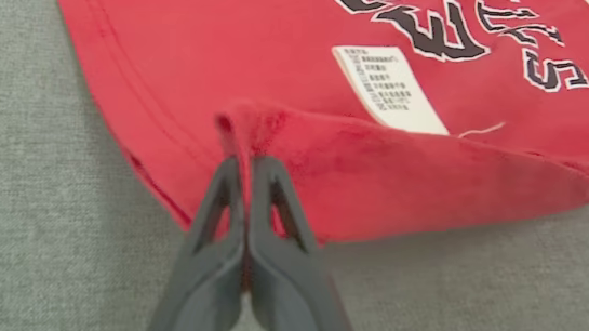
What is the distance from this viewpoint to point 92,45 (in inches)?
7.92

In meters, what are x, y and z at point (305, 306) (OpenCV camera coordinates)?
(0.001, 0.018, 0.071)

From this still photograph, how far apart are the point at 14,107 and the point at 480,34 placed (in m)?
0.24

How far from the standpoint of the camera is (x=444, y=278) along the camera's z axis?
204mm

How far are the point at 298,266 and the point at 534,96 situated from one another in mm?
233

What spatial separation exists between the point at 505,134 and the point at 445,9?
9.1 cm

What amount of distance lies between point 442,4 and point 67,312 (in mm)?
251

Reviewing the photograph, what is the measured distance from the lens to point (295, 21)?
0.24 m

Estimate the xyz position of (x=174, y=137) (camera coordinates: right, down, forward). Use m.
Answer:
(-0.041, -0.009, 0.177)

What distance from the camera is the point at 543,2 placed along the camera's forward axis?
0.35m

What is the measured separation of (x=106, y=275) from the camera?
0.519 feet

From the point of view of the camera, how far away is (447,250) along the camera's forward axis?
211 mm

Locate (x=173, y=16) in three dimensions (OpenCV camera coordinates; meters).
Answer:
(-0.053, -0.065, 0.223)

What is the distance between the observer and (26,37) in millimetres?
197

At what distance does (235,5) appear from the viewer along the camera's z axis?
23.9 cm

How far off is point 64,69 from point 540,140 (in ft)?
0.69

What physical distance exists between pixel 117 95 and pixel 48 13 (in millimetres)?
59

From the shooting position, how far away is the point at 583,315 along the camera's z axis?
0.22 metres
